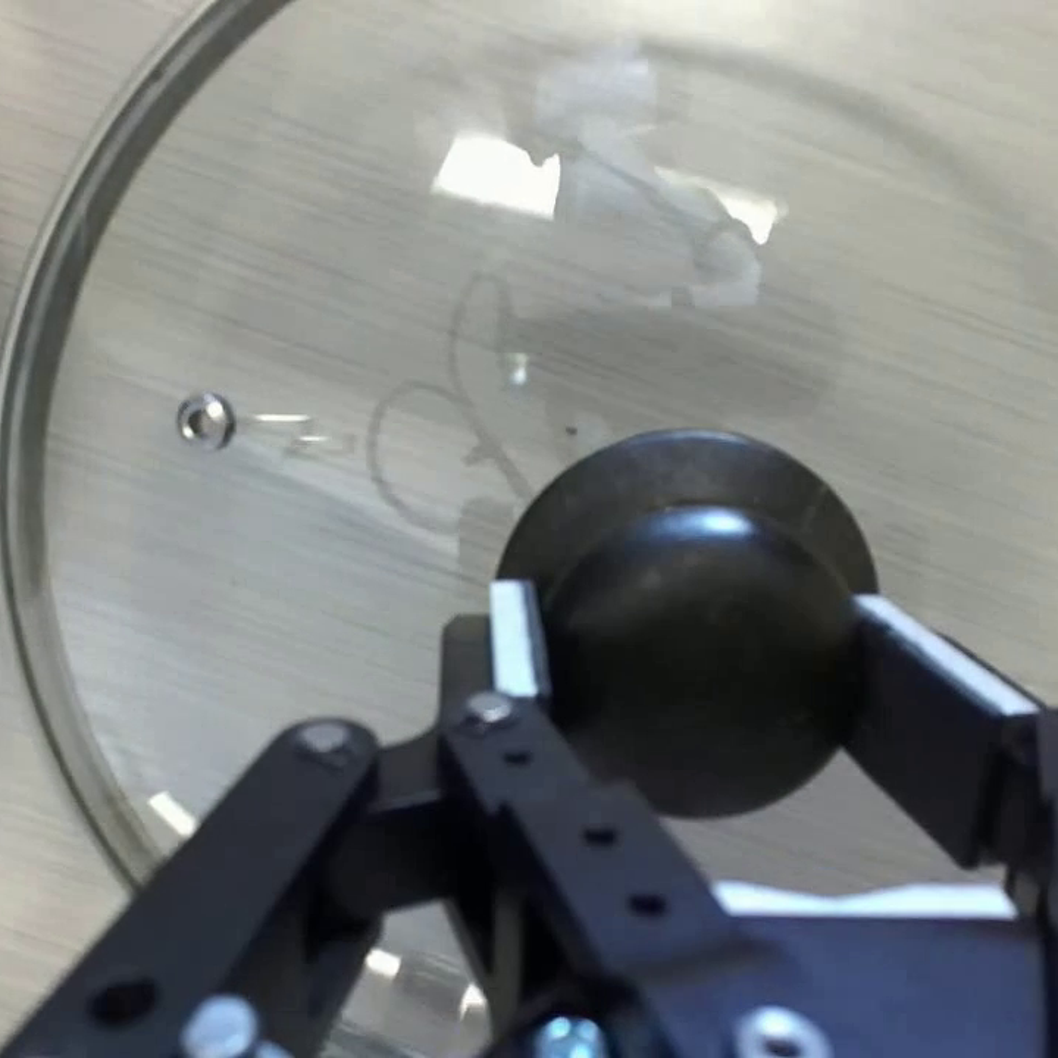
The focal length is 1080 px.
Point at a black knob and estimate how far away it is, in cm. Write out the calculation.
Position in the image: (706, 661)
Opposite edges: (632, 437), (777, 801)
Size in pixels = √((777 − 632)² + (801 − 437)²) = 392 px
Actual size ≈ 5.7 cm
Depth = focal length × actual size ÷ size in pixels = 1080 × 5.7 ÷ 392 = 15.7 cm
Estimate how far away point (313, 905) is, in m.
0.101
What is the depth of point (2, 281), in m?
0.259
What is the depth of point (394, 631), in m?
0.276
